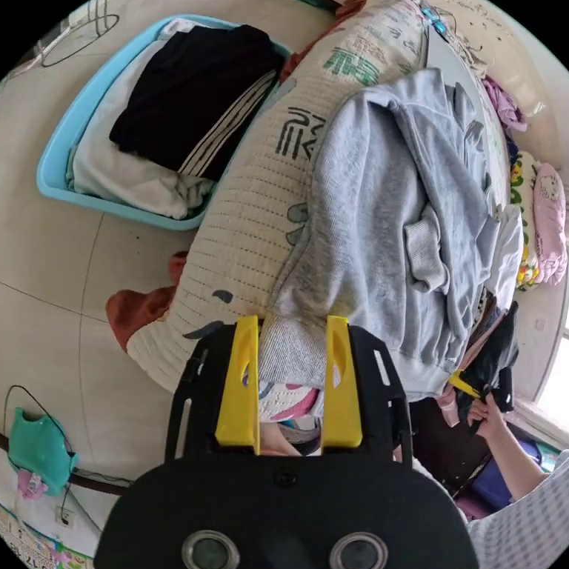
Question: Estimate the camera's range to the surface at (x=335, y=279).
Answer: about 13.1cm

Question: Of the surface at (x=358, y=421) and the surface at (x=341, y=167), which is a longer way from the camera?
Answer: the surface at (x=341, y=167)

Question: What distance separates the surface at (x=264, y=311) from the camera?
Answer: about 14.1cm

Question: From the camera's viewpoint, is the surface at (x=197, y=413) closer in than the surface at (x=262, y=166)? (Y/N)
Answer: Y

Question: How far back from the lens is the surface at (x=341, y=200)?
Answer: about 13.1cm

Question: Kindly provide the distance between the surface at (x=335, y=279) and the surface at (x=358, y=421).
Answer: about 8.8cm

